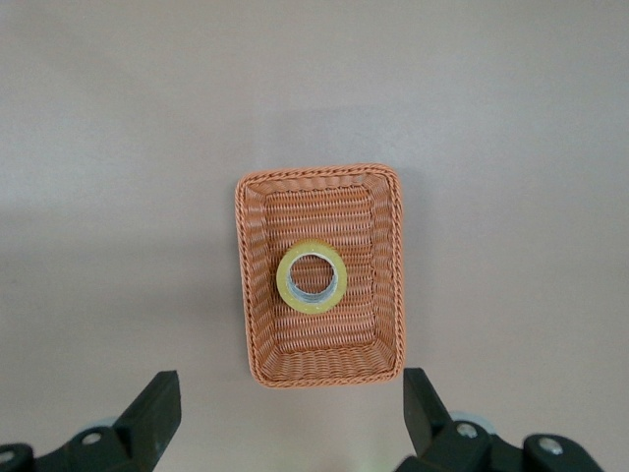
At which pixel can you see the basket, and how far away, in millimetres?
(319,172), 569 mm
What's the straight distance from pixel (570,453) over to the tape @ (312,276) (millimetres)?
547 mm.
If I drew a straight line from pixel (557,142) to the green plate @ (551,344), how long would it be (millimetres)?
Not found.
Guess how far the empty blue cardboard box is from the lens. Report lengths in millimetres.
No empty blue cardboard box in this image.
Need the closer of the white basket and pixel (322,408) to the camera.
Not in frame.
